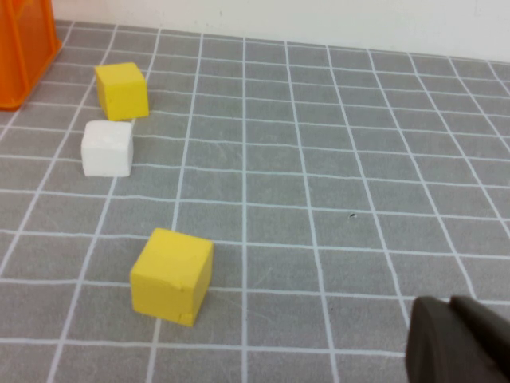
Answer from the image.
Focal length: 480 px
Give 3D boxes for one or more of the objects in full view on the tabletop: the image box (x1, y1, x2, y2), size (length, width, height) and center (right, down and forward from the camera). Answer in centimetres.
- yellow cube: [130, 228, 214, 326], [3.6, 3.4, 3.6], [-4.4, 4.9, 26.8] cm

